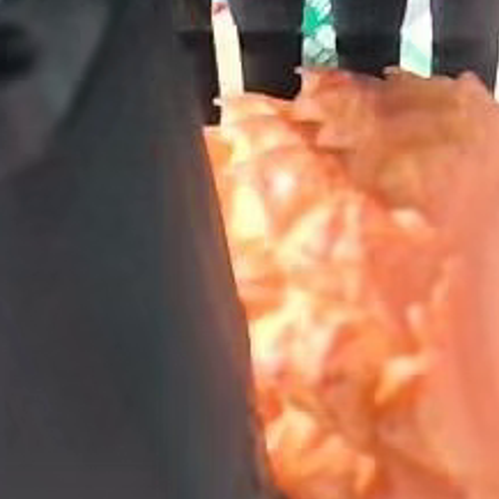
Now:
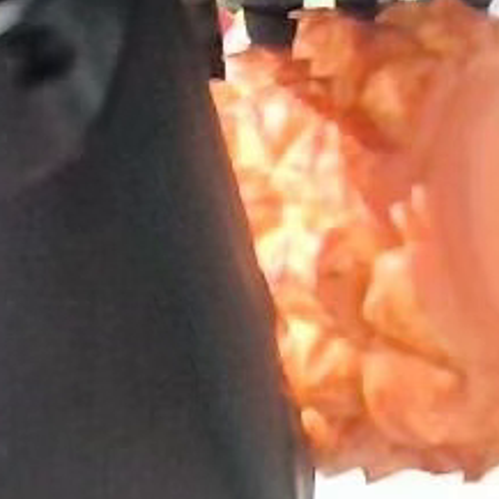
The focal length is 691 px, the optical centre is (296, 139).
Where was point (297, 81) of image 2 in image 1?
moved
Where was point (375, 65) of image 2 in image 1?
moved
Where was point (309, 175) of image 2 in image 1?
moved
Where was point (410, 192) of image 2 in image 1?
moved
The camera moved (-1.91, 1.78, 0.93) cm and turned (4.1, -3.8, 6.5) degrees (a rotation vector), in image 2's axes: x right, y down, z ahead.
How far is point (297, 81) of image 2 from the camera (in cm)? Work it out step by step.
In image 1: it moved, so can't triangulate
Estimated depth ≈ 10.7 cm
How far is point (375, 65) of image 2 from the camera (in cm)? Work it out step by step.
In image 1: it moved, so can't triangulate
Estimated depth ≈ 10.4 cm
